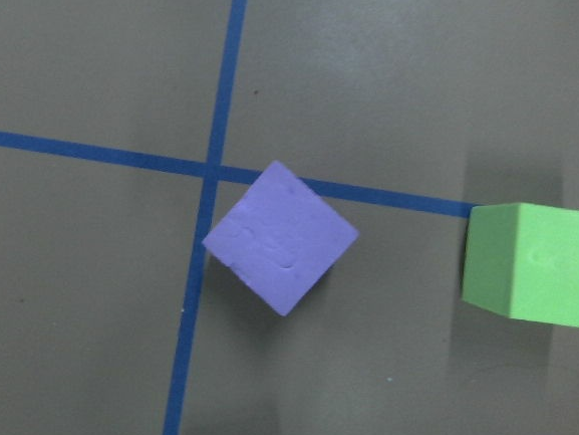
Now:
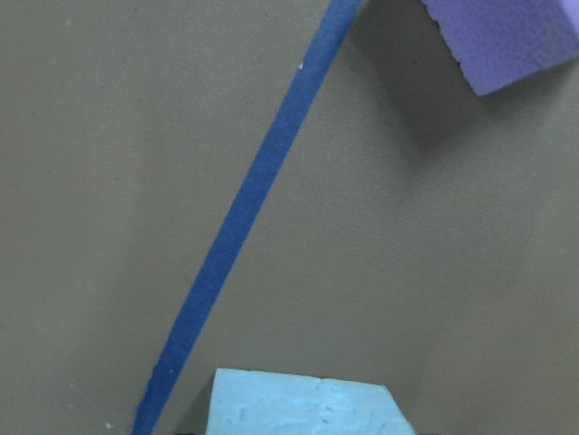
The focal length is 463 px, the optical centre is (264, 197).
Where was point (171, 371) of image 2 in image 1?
out of view
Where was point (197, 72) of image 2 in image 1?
[127, 330]
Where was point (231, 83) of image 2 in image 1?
[147, 331]
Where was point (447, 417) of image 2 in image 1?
out of view
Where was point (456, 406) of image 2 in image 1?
out of view
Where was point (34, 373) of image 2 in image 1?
out of view
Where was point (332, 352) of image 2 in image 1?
out of view
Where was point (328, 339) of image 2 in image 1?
out of view
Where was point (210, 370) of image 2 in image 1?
out of view
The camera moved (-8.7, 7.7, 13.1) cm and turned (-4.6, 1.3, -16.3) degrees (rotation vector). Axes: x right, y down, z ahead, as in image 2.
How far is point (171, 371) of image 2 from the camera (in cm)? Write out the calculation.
In image 1: out of view, so can't triangulate
Depth by eye: about 16.9 cm
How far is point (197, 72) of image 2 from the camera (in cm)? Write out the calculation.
In image 1: (127, 330)
Lens distortion: small
Without the rotation = (127, 330) rotated by (4.6, -1.3, 16.3) degrees = (91, 247)
Shift in y = 247 - 72 = 175 px
Pixels from centre = 247 - 197 = 50 px
Depth = (focal length * move down - pixels from centre * move ahead) / shift = (463 * 7.7 - 50 * 13.1) / 175 = (3565.1 - 655) / 175 = 2910.1 / 175 = 16.6 cm
